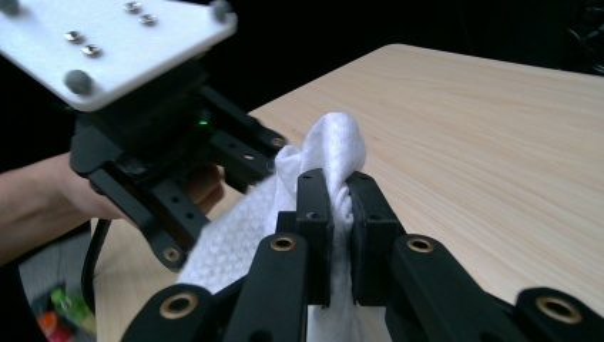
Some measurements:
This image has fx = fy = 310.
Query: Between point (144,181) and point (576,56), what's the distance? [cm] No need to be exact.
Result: 177 cm.
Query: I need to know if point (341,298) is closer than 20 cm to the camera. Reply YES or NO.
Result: YES.
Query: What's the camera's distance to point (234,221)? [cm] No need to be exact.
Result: 11 cm.
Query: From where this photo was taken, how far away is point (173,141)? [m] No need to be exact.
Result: 0.15 m.
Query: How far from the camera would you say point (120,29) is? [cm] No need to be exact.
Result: 11 cm.
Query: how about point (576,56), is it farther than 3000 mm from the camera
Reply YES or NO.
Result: NO.
